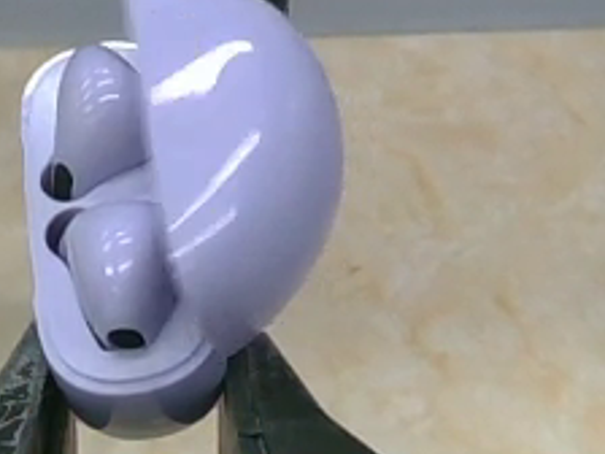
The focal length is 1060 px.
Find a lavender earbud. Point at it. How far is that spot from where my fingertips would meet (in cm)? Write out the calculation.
Where the fingertips would meet: at (167, 344), depth ≈ 14.9 cm
Lavender earbud: at (101, 125), depth ≈ 11.9 cm
Ahead = object depth - fingertip depth = 11.9 - 14.9 = -3.0 cm
Right of the fingertips ≈ -0.7 cm
Down from the fingertips ≈ -2.9 cm
Total distance = √(ahead² + right² + down²) = √((-3.0)² + (-0.7)² + (-2.9)²) = 4.2 cm
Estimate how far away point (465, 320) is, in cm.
56.3
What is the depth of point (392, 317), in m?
0.561
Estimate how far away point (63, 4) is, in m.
0.766
